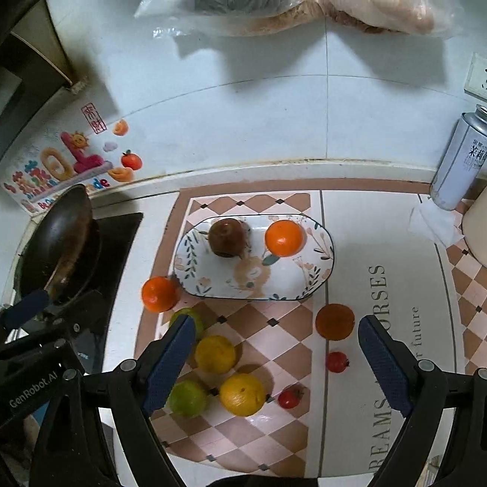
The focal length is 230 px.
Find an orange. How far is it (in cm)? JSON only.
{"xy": [284, 237], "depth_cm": 35.9}
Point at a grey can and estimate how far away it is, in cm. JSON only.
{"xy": [461, 171], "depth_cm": 31.8}
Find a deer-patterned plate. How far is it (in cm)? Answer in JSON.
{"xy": [257, 274], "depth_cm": 38.6}
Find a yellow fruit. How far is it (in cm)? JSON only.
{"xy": [241, 393], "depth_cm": 25.4}
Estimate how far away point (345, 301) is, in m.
0.353
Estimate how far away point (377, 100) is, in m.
0.311
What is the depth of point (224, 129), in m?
0.393
